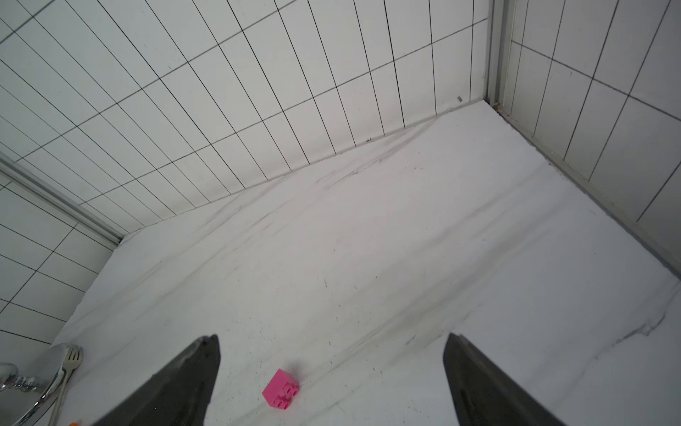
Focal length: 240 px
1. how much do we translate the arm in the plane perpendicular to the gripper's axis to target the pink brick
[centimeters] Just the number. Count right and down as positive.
[-6.0, +21.2]
